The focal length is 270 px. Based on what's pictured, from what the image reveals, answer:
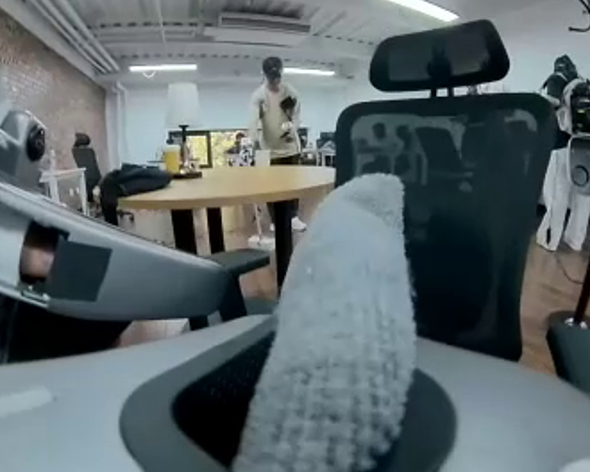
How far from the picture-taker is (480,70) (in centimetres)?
47.4

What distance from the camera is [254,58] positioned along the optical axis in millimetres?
3917

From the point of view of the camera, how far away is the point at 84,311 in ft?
0.257

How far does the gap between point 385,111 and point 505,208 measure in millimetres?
370

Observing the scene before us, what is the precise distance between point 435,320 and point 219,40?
4.294 m

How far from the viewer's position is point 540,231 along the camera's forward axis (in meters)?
1.811

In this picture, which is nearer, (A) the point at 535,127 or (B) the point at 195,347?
(B) the point at 195,347

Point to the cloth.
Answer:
[331, 345]

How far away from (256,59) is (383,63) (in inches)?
167.63

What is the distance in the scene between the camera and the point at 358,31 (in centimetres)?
360.4

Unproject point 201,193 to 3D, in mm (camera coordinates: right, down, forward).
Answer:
(-241, -103, 663)

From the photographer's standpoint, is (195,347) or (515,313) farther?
(515,313)

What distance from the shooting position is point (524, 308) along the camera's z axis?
120.7cm

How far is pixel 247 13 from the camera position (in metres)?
2.905

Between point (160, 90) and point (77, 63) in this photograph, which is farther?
point (160, 90)

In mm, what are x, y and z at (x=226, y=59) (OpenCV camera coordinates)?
(-1194, -2919, 3840)

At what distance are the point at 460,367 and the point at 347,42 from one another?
5261 mm

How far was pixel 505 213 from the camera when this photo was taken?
438 mm
